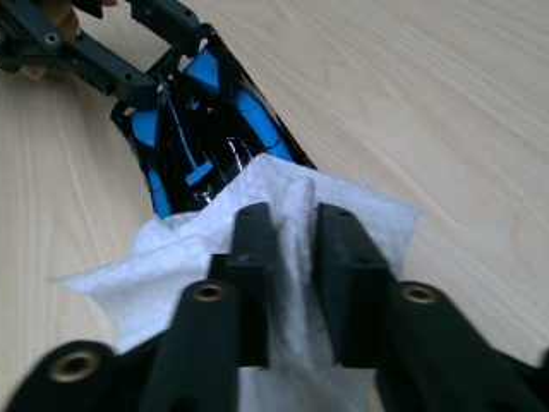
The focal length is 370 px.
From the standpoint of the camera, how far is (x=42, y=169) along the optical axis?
0.677 ft

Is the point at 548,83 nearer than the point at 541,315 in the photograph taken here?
No

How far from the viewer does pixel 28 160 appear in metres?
0.211

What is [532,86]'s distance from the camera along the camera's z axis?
0.205 meters

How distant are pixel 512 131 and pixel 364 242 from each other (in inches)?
6.15

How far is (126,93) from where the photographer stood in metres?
0.164

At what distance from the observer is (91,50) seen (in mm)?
158

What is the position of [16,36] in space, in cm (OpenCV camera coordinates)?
(-11.2, -7.3, 15.5)

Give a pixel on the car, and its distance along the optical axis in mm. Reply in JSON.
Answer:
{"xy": [201, 129], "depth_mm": 158}

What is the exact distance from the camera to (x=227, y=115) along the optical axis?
0.157 m

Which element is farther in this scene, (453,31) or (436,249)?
(453,31)

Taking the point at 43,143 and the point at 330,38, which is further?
the point at 330,38

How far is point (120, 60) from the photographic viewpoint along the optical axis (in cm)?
16.3

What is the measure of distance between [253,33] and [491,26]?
0.513 ft

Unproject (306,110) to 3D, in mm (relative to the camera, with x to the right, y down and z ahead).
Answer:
(18, -54, 213)

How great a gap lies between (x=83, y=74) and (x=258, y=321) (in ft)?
0.505

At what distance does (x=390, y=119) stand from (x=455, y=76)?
0.052m

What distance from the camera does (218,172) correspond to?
150mm

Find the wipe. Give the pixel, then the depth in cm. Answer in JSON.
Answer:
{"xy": [184, 258], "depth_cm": 9.3}
